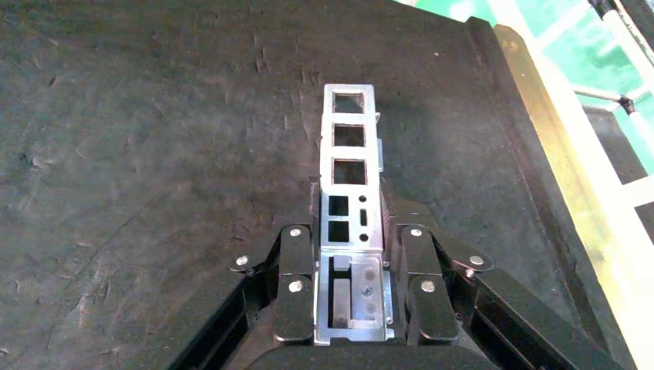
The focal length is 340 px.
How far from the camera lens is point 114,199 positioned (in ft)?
0.50

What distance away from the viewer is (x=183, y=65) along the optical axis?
191mm

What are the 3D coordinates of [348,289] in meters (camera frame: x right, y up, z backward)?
(0.008, -0.040, -0.135)

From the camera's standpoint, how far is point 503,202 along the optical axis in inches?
9.26

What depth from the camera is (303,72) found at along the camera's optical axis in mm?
219

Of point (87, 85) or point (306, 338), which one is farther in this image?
point (87, 85)

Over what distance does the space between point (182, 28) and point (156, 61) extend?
3.0 cm

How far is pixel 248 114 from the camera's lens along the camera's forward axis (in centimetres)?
19.5

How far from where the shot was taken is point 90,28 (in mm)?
178

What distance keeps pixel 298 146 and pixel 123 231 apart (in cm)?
9.9

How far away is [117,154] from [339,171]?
4.29 inches

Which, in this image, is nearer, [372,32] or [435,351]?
[435,351]

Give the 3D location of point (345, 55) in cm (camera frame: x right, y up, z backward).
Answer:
(1.2, 9.4, -23.7)

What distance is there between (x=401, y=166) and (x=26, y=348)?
20.2 cm

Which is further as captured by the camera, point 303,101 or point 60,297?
point 303,101

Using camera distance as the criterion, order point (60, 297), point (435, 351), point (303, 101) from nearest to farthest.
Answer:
point (435, 351) < point (60, 297) < point (303, 101)

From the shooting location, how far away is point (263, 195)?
0.18 metres

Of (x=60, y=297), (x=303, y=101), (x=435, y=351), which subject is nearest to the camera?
(x=435, y=351)

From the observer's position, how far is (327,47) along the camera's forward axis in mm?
234

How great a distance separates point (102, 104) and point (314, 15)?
0.496ft

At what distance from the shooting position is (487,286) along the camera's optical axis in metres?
0.09

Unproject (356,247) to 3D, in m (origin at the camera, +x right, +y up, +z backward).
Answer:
(0.012, -0.024, -0.141)

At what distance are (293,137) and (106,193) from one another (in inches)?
3.91
